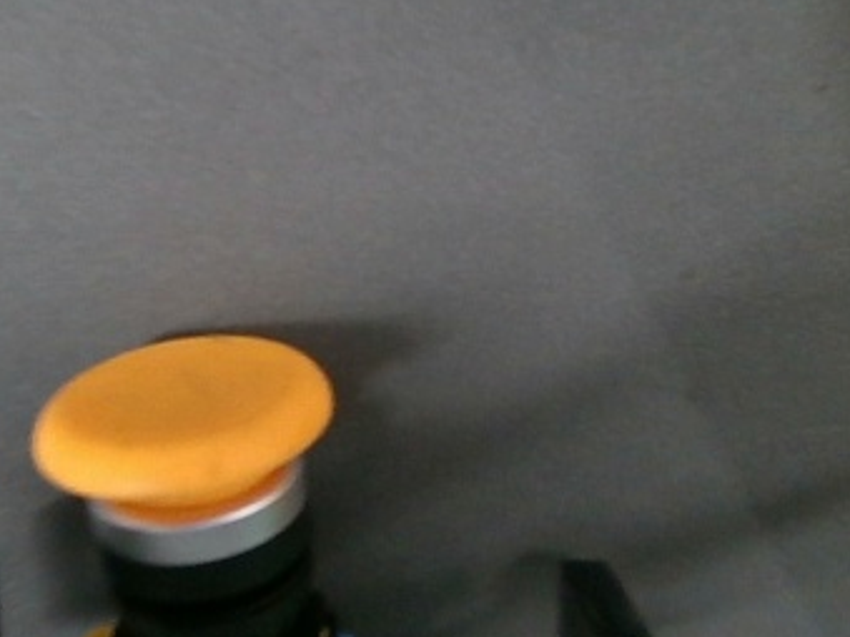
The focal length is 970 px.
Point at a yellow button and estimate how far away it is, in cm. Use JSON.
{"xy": [179, 425], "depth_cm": 12.1}
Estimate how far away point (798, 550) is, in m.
0.151
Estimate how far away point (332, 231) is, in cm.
14.1
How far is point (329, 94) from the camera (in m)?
0.136
